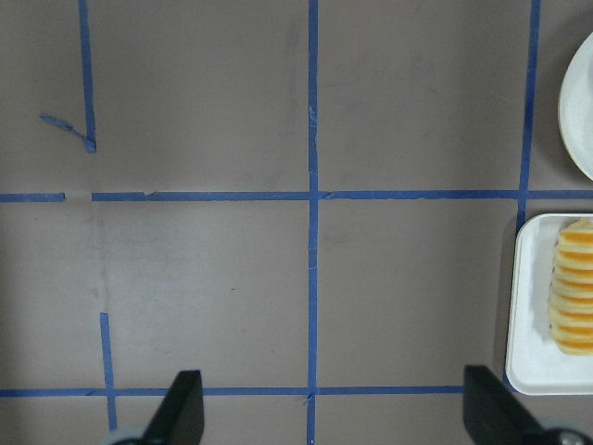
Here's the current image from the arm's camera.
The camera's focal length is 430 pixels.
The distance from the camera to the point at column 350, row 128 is 47.7cm.
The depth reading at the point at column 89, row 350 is 51.7cm.
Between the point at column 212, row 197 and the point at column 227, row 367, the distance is 20.6cm.
